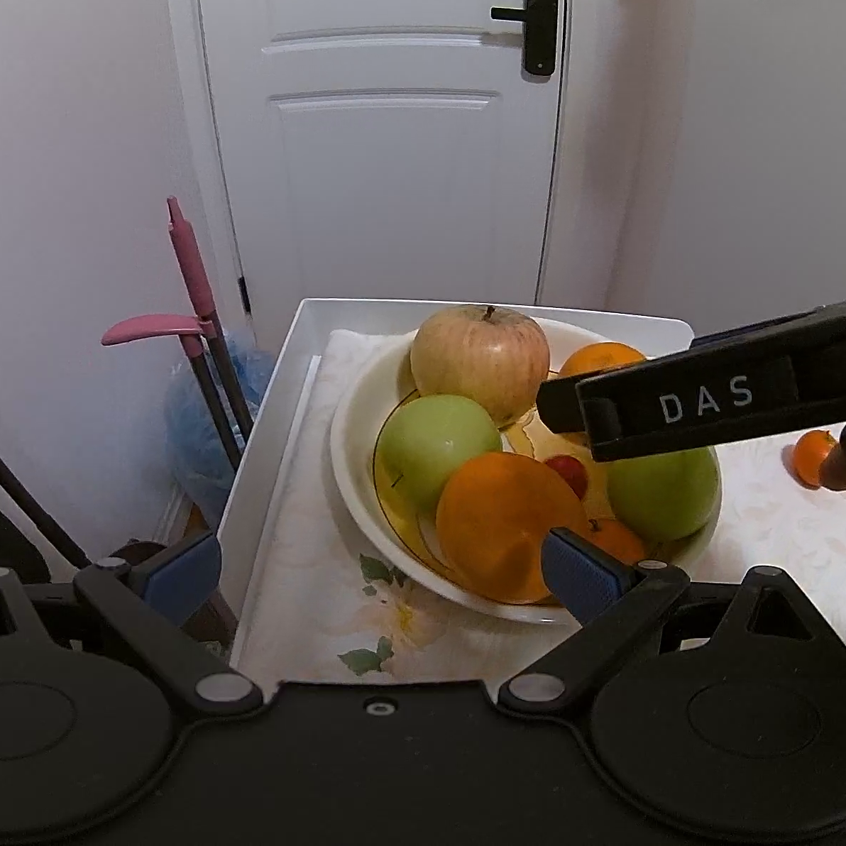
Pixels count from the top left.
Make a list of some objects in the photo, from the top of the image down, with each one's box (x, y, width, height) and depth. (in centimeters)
pink handled tool: [167, 197, 86, 244]; 41.5 cm
pink handled tool: [101, 314, 140, 156]; 46.4 cm
white bowl: [330, 319, 390, 305]; 29.3 cm
blue plastic bag: [165, 336, 110, 192]; 87.8 cm
orange fruit: [559, 342, 88, 36]; 26.8 cm
green apple: [378, 395, 124, 119]; 22.3 cm
orange fruit: [791, 430, 46, 58]; 24.6 cm
green apple: [608, 448, 112, 95]; 19.4 cm
orange fruit: [436, 452, 154, 152]; 18.1 cm
orange fruit: [584, 518, 65, 48]; 20.2 cm

